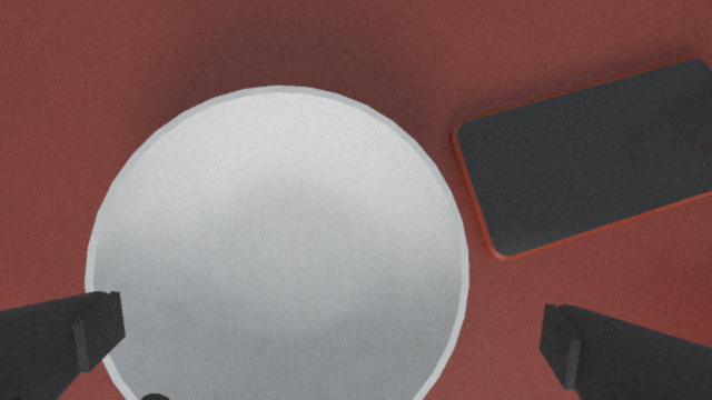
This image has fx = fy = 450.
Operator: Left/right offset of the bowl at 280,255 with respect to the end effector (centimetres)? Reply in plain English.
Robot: Around 3.2 cm to the left.
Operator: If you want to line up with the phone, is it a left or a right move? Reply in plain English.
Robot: Going by the photo, right.
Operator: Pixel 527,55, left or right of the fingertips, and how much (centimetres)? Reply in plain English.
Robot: It comes to 9.2 cm to the right.
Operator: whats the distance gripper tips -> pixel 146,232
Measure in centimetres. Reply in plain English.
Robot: Around 11.4 cm to pixel 146,232.
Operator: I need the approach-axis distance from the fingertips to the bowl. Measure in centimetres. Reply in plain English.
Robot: 9.4 cm from the fingertips.
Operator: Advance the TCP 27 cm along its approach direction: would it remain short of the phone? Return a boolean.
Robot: False
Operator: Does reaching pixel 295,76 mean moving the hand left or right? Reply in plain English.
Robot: Pretty sure it's left.
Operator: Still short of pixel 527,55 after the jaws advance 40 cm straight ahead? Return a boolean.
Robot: False
